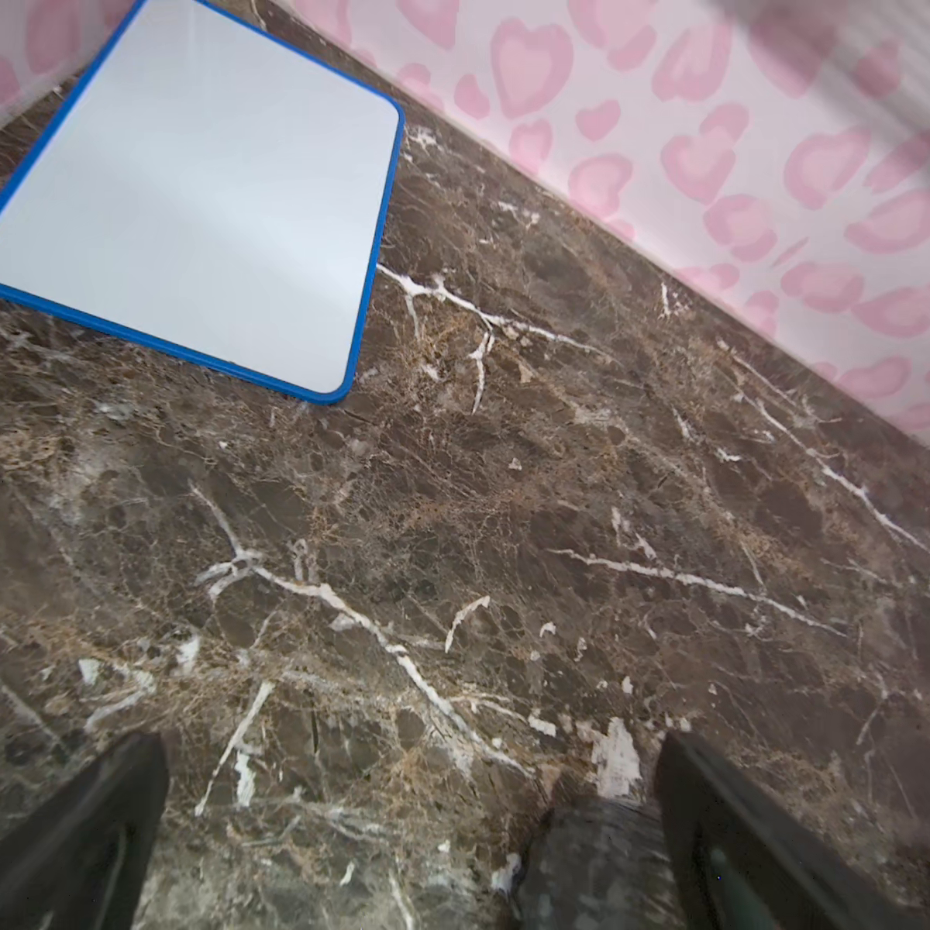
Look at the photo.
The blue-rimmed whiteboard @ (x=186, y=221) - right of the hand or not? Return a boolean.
false

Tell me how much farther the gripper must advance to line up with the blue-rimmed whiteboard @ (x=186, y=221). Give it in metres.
0.294

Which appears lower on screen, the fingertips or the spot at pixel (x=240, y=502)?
the fingertips

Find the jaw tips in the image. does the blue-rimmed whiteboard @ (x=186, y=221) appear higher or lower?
higher

